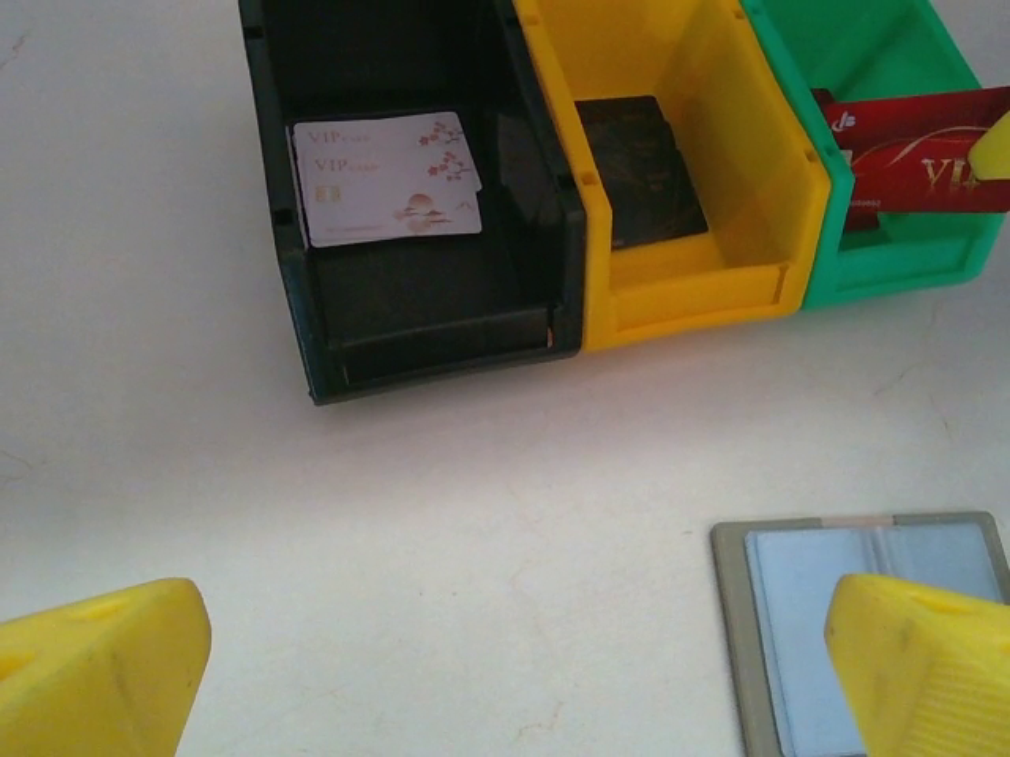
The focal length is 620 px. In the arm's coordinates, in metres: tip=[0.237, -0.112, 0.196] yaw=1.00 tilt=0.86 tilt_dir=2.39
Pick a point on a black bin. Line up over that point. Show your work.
Black bin: at (428, 338)
Going straight down, the gripper lands at: (429, 624)
Offset right in the image ~ -0.007 m
Offset up in the image ~ 0.109 m
Image right, in the arm's axes = (cos(yaw), sin(yaw)) = (cos(1.00), sin(1.00)) = (0.540, 0.841)
Image up, in the arm's axes = (-sin(yaw), cos(yaw)) = (-0.841, 0.540)
Move = offset right * image right + offset up * image up = -0.007 * (0.540, 0.841) + 0.109 * (-0.841, 0.540) = (-0.095, 0.053) m
Target = tip + move = (0.237, -0.112) + (-0.095, 0.053) = (0.142, -0.059) m
Length of the move = sqrt((-0.095)**2 + 0.053**2) = 0.109 m
Lined up already (within 0.02 m)? 0.109 >= 0.02, so no
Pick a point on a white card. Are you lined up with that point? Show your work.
White card: at (387, 177)
Going straight down, the gripper lands at: (429, 624)
Offset right in the image ~ -0.030 m
Offset up in the image ~ 0.215 m
Image right, in the arm's axes = (cos(yaw), sin(yaw)) = (cos(1.00), sin(1.00)) = (0.540, 0.841)
Image up, in the arm's axes = (-sin(yaw), cos(yaw)) = (-0.841, 0.540)
Move = offset right * image right + offset up * image up = -0.030 * (0.540, 0.841) + 0.215 * (-0.841, 0.540) = (-0.197, 0.091) m
Target = tip + move = (0.237, -0.112) + (-0.197, 0.091) = (0.040, -0.021) m
Length of the move = sqrt((-0.197)**2 + 0.091**2) = 0.217 m
Lined up (within 0.02 m)? 0.217 >= 0.02, so no
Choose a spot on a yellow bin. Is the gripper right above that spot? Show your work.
Yellow bin: at (695, 290)
Going straight down, the gripper lands at: (429, 624)
Offset right in the image ~ 0.115 m
Offset up in the image ~ 0.143 m
Image right, in the arm's axes = (cos(yaw), sin(yaw)) = (cos(1.00), sin(1.00)) = (0.540, 0.841)
Image up, in the arm's axes = (-sin(yaw), cos(yaw)) = (-0.841, 0.540)
Move = offset right * image right + offset up * image up = 0.115 * (0.540, 0.841) + 0.143 * (-0.841, 0.540) = (-0.058, 0.174) m
Target = tip + move = (0.237, -0.112) + (-0.058, 0.174) = (0.179, 0.062) m
Length of the move = sqrt((-0.058)**2 + 0.174**2) = 0.183 m
Lined up (within 0.02 m)? 0.183 >= 0.02, so no
